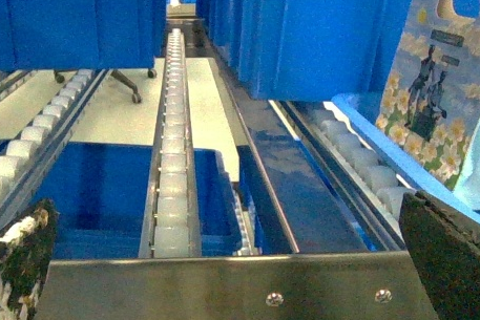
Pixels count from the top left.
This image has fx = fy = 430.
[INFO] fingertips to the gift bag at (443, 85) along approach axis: 194 mm
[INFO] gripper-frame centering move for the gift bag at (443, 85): right: 170 mm, then down: 64 mm
